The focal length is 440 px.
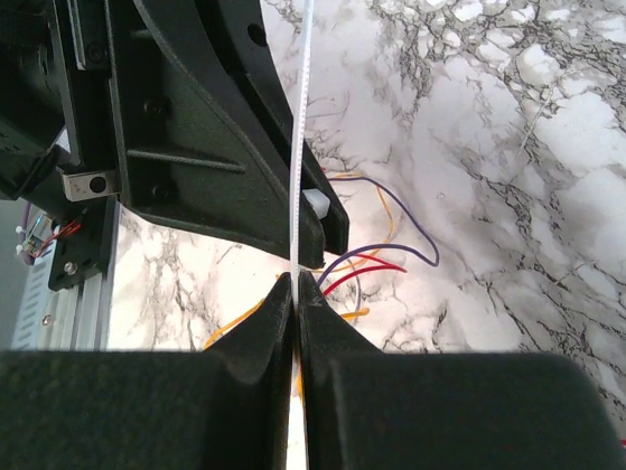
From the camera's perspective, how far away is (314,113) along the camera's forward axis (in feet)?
1.216

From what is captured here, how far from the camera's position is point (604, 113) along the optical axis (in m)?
0.254

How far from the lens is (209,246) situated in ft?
1.136

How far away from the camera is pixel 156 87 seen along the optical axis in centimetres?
14.6

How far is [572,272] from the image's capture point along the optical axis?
0.220 m

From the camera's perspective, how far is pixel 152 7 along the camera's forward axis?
0.119 metres

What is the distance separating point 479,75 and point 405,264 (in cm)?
15.2

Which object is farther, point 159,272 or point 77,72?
point 159,272

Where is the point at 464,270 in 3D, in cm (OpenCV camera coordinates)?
(8.4, 1.9, 24.5)

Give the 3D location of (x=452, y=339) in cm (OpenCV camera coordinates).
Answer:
(7.2, 5.4, 22.9)

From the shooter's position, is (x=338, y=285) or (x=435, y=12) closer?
(x=338, y=285)

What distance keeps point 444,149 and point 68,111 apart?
0.223m

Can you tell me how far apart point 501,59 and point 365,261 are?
0.175m

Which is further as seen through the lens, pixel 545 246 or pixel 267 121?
pixel 545 246

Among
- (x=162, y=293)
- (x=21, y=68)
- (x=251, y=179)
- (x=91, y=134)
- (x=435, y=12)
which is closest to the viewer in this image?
(x=251, y=179)

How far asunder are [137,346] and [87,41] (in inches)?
9.71

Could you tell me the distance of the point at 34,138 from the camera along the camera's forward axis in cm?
24.5

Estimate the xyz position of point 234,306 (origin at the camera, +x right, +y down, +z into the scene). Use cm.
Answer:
(-5.5, 4.9, 30.5)

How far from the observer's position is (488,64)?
12.27 inches

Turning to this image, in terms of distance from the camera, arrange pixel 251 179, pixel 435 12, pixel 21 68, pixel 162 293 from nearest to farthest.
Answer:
pixel 251 179
pixel 21 68
pixel 162 293
pixel 435 12

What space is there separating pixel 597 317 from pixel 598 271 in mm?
24

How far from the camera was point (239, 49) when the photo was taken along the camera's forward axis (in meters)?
0.138

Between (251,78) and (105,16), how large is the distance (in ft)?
0.160
